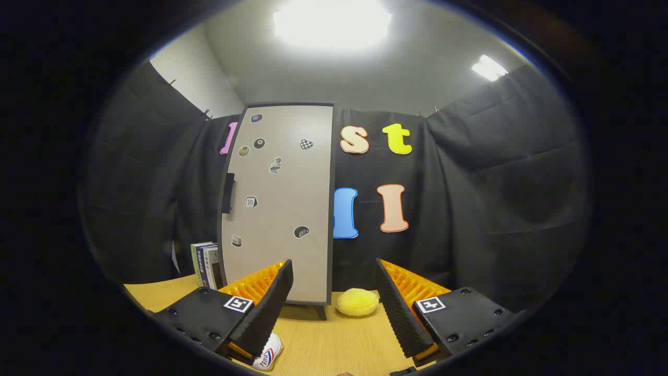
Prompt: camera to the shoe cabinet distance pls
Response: 50.8 cm

